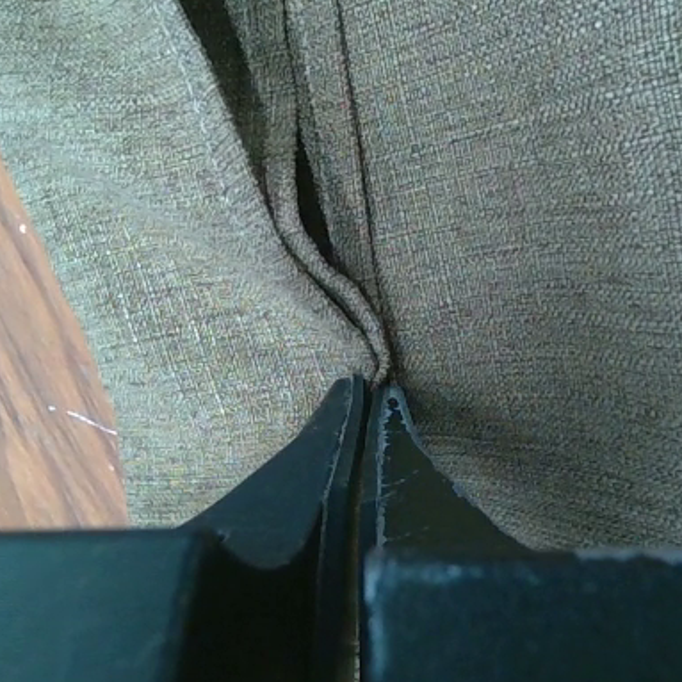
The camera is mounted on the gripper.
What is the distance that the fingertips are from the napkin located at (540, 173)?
6.2 cm
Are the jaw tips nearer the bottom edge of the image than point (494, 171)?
yes
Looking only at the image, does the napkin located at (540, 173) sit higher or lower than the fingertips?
higher
